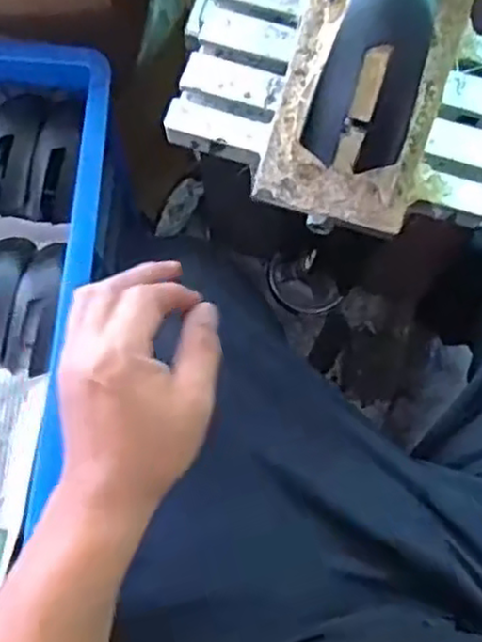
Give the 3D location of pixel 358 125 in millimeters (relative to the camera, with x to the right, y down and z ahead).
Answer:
(60, -100, 360)

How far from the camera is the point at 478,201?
0.417 meters

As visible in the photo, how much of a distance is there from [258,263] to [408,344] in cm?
25.7

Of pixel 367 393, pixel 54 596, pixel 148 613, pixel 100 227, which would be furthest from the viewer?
pixel 367 393

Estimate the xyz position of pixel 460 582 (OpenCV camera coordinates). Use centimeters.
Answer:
(14.7, 17.4, 48.8)

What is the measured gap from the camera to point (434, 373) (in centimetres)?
107.8

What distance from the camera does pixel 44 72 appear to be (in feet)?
2.066

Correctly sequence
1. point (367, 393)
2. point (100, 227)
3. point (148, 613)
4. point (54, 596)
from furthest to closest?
point (367, 393), point (100, 227), point (148, 613), point (54, 596)

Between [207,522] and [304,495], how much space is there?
72 millimetres

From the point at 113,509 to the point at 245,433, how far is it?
0.494ft

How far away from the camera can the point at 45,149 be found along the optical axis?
0.607m

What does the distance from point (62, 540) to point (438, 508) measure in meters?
0.266

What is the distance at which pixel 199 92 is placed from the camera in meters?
0.436

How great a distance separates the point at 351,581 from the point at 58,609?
0.230 meters

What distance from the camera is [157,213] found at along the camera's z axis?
3.236ft

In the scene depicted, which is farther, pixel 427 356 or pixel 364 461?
pixel 427 356

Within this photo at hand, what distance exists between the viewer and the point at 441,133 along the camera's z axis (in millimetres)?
425

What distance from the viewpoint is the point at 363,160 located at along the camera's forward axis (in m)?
0.369

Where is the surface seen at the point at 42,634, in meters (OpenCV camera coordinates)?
(-0.104, 0.163, 0.382)

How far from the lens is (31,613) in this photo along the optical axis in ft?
1.262

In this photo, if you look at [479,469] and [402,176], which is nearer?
[402,176]

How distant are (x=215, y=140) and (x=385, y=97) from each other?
4.52 inches
